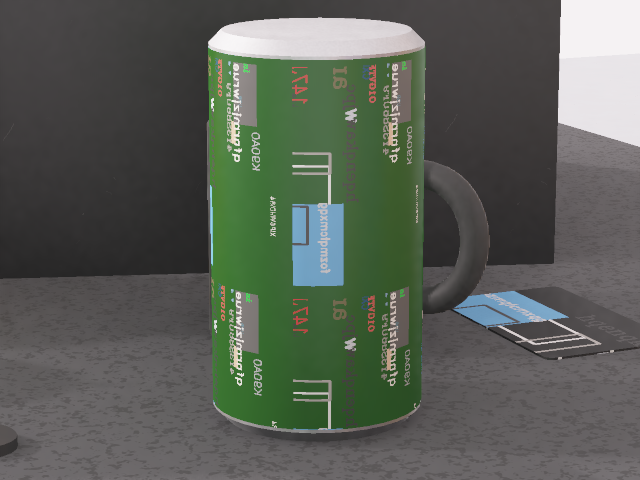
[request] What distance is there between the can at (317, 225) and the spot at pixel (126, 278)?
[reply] Roughly 9.0 inches
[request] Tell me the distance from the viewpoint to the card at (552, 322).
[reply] Roughly 28.2 inches
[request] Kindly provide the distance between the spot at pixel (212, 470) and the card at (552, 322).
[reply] Roughly 7.7 inches
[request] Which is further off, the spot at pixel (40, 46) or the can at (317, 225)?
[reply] The spot at pixel (40, 46)
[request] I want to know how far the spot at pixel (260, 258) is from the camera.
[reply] Roughly 22.7 inches
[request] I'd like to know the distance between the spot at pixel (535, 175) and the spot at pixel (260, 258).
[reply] Roughly 9.8 inches
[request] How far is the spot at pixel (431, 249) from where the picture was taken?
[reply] Roughly 31.5 inches
